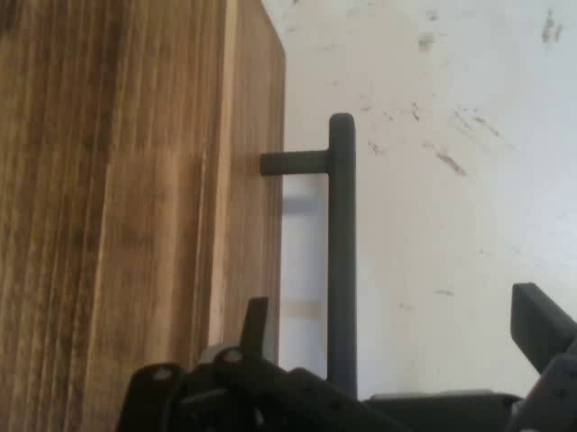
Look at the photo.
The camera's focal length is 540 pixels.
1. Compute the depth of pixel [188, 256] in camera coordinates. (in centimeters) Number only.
23.9
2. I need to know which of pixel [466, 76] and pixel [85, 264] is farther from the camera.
pixel [466, 76]
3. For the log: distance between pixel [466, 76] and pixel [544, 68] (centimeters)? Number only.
4.9
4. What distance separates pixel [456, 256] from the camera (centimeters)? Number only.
34.4
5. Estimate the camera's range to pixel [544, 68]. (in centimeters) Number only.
36.2
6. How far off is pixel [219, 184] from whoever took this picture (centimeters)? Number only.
25.3
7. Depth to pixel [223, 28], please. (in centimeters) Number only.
26.7
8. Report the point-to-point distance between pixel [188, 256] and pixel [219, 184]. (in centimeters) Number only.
3.7
